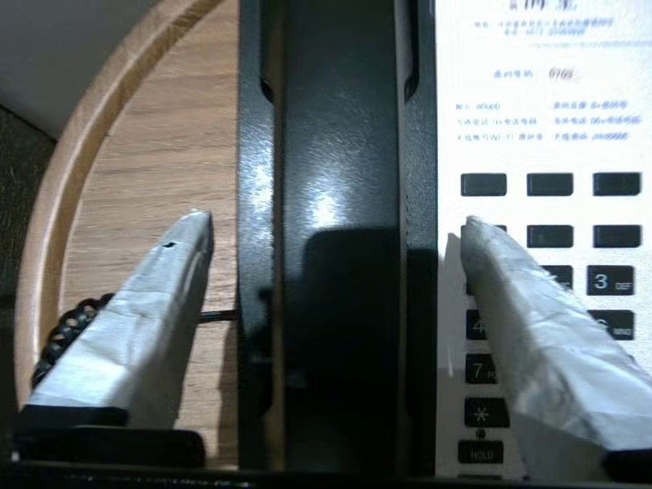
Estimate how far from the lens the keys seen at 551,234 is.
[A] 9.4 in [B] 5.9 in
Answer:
B
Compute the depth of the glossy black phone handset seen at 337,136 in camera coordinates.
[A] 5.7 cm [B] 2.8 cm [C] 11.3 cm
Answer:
C
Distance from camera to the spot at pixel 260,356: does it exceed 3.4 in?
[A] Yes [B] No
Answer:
A
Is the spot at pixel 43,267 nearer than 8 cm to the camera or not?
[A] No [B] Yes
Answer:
A
